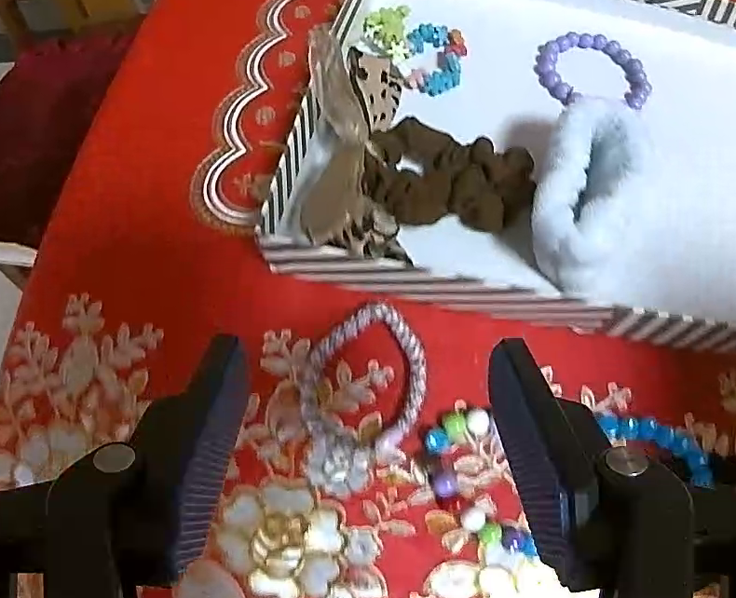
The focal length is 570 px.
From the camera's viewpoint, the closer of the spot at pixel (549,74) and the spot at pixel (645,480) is the spot at pixel (645,480).
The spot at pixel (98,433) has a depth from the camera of 23.0 cm.
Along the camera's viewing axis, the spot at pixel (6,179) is 67.9 cm out.
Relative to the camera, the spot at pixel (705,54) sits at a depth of 30.2 cm.
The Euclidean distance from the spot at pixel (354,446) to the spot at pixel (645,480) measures 16.1 cm.
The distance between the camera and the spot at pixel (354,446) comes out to 22.6 cm.
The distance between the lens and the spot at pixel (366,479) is 22.1 cm.
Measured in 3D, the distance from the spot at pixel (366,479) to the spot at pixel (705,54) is 32.5 cm.
